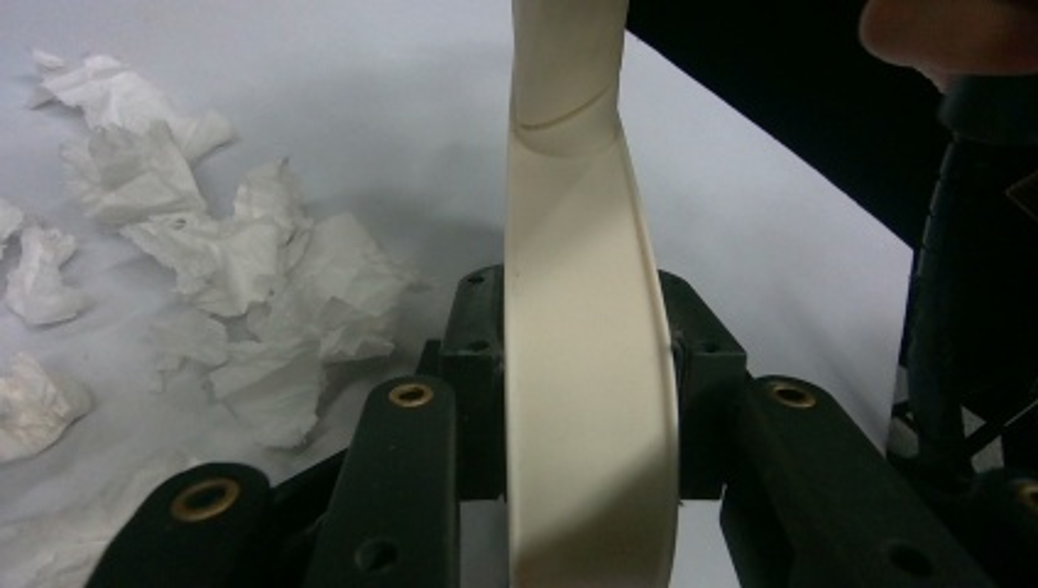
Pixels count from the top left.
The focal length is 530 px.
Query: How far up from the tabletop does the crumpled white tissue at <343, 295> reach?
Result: It's 2.6 cm tall.
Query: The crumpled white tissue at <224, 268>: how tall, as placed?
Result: Its top is 2.1 cm up.
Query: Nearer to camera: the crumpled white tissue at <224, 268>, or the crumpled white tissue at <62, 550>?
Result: The crumpled white tissue at <62, 550> is the nearer one.
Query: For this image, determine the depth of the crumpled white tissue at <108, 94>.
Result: Around 18.4 cm.
